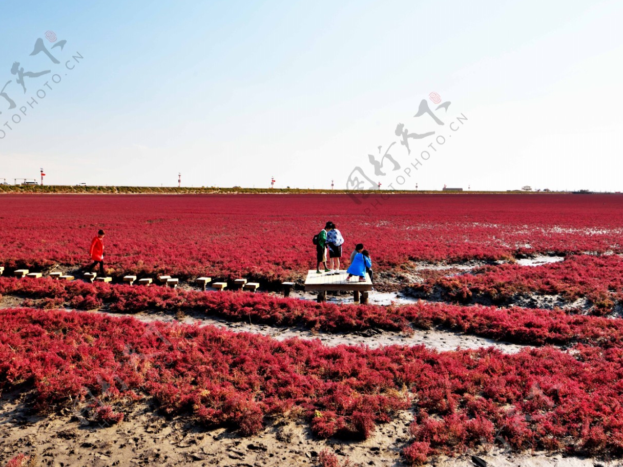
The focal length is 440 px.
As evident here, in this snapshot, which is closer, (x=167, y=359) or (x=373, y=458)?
(x=373, y=458)

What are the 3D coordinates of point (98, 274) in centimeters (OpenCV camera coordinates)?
(-923, 178, 1834)

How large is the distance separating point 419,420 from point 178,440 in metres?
3.95

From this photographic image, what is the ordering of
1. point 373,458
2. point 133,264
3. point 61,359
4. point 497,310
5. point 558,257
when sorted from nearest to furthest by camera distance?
point 373,458, point 61,359, point 497,310, point 133,264, point 558,257

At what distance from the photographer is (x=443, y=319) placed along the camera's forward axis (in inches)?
514

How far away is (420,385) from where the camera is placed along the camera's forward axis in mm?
8469

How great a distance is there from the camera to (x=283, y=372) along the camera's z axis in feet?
29.0

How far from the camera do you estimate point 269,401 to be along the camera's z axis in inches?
302

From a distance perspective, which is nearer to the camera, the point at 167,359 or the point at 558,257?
the point at 167,359

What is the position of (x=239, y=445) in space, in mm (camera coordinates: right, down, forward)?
(-1145, 3311, 6852)

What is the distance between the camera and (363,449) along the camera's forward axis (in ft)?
22.6

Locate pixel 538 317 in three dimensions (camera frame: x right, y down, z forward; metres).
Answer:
(6.38, 2.38, 12.88)

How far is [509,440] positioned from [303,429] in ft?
10.5

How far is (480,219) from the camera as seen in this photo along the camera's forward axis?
4673 centimetres

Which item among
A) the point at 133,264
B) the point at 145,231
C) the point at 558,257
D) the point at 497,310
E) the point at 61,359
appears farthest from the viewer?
the point at 145,231

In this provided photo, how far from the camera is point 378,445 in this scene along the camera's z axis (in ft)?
22.9

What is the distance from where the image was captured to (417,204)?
7270 centimetres

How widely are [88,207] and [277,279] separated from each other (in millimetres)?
44757

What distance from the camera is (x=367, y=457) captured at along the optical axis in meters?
6.80

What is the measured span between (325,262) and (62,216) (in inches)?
1365

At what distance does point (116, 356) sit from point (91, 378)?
1.24 meters

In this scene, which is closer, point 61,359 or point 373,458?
point 373,458

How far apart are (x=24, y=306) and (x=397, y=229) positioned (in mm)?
27772
